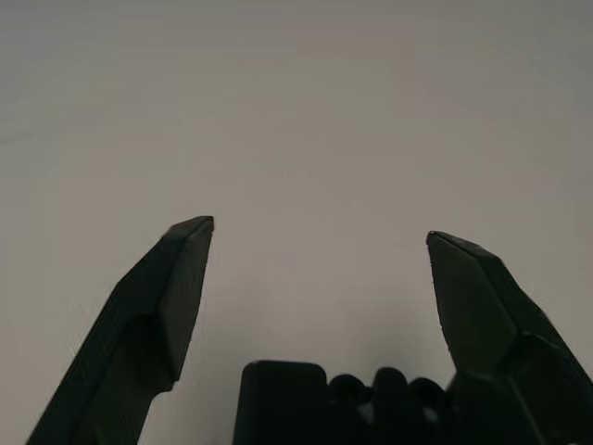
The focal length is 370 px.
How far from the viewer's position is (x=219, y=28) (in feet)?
1.69

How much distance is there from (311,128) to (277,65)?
0.14 m

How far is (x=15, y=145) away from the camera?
35.0cm

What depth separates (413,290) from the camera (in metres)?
0.19

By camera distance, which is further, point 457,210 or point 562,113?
point 562,113

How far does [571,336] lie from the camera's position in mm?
168

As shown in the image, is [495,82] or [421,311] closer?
[421,311]

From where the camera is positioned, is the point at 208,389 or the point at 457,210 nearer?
the point at 208,389

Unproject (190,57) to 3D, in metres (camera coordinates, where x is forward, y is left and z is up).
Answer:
(0.457, 0.131, 0.207)

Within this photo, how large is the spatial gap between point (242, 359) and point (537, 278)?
0.16 metres

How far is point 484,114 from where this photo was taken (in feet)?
1.00

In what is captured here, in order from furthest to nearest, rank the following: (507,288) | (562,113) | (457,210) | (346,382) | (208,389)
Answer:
(562,113)
(457,210)
(208,389)
(507,288)
(346,382)

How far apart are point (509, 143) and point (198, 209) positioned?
9.22 inches

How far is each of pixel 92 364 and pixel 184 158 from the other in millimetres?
255

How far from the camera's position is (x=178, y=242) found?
9.7 cm

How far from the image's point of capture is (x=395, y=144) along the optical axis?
0.28 metres

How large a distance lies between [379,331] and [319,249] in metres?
0.06

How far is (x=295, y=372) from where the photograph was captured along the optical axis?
0.06 meters

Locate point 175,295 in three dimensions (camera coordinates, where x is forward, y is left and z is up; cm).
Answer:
(8.6, 2.8, -1.7)

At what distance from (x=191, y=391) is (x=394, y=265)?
123 mm

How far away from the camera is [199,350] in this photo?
0.600 feet

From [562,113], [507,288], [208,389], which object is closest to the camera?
[507,288]

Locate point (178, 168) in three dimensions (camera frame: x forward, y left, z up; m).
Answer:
(0.294, 0.093, 0.044)
